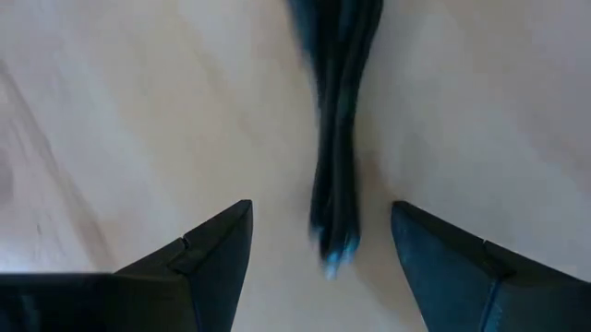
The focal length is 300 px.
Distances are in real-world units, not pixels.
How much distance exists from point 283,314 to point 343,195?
54 mm

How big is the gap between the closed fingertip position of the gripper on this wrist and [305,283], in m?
0.03

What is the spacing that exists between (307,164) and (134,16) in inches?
4.56

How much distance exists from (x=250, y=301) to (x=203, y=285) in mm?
63

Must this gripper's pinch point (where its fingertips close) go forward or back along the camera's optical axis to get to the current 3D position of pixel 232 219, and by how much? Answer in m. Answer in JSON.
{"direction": "back", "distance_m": 0.022}

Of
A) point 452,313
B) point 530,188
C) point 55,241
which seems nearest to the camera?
point 452,313

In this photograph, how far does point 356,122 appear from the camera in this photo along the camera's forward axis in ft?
0.41

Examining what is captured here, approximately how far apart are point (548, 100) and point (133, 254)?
0.18 m

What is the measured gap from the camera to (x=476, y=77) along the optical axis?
12.0 centimetres

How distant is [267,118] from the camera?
0.13 meters

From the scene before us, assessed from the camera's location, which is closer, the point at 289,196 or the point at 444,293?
the point at 444,293

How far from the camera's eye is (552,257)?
10.7 centimetres

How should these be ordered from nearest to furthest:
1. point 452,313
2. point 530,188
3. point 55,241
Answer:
point 452,313 < point 530,188 < point 55,241

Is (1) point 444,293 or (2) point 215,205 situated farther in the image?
(2) point 215,205

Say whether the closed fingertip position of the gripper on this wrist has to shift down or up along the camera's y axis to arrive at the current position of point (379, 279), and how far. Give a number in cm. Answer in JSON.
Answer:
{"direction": "down", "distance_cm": 2.4}

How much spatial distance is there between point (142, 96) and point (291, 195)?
0.09 meters

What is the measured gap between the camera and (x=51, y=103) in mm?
147

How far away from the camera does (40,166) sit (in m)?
0.14

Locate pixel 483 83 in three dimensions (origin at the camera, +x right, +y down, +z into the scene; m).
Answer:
(0.075, -0.035, 0.119)

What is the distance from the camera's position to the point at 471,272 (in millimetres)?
66

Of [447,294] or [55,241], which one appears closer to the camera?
[447,294]

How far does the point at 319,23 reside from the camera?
12.1 centimetres

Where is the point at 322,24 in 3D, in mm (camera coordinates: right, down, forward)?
(10, -59, 120)

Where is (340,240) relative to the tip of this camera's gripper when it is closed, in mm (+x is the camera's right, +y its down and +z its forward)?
(6, 8, 2)

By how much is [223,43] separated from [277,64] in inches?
1.11

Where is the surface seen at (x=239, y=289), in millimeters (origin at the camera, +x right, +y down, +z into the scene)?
(-18, 37, 91)

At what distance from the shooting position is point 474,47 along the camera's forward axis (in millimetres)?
122
